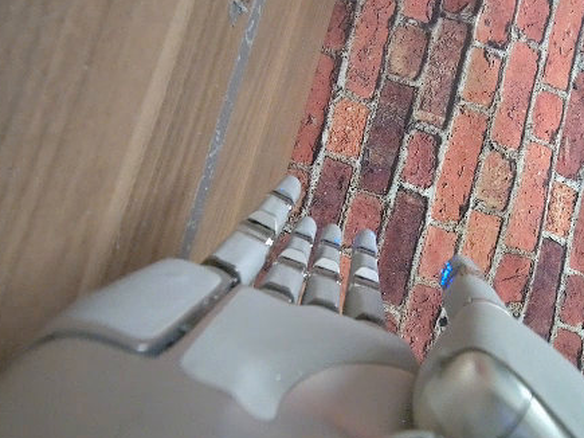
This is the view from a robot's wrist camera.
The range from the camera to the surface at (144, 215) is 7.5 in.
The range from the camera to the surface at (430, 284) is 18.7 in.
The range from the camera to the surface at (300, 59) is 16.2 in.
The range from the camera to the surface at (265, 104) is 12.9 in.
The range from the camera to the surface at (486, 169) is 18.4 in.
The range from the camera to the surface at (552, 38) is 18.4 in.
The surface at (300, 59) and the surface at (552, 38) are 18.2 in apart.
